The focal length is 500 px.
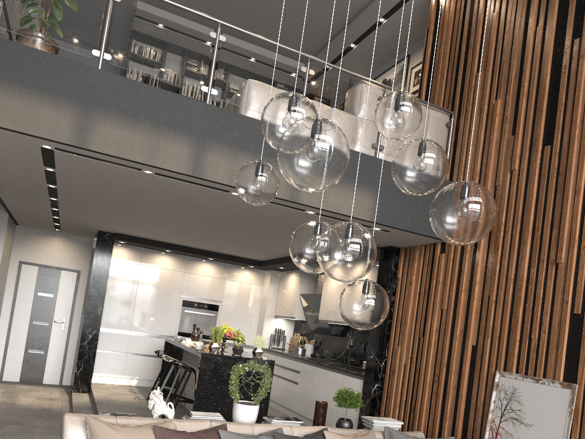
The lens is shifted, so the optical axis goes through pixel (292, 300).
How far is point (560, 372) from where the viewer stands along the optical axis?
12.1 feet

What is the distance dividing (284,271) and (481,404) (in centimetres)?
515

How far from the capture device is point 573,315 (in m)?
3.68

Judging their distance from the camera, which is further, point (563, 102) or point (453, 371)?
point (453, 371)

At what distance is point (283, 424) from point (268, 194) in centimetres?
255

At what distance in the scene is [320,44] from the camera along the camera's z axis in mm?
7721

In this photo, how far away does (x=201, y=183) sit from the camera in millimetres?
4153

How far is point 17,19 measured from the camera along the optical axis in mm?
3511

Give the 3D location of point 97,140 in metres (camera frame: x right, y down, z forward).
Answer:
(-1.43, -1.17, 3.66)

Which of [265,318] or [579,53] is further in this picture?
[265,318]

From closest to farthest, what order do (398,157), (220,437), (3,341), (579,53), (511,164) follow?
(398,157)
(220,437)
(579,53)
(511,164)
(3,341)

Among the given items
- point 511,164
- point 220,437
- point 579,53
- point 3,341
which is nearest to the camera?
point 220,437

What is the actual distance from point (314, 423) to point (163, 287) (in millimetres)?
4979

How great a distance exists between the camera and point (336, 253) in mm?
1881

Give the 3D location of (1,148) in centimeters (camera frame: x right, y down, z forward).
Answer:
(-229, -120, 395)

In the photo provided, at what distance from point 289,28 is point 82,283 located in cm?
550

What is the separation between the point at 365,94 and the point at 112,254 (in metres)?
5.17

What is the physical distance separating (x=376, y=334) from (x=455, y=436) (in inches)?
60.5

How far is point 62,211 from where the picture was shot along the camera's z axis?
6.52 m

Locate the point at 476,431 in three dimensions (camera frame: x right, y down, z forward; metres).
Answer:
(1.58, 1.13, 4.31)

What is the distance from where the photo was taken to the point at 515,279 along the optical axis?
421cm

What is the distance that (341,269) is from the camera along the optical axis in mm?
1901

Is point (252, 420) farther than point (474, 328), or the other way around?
point (474, 328)
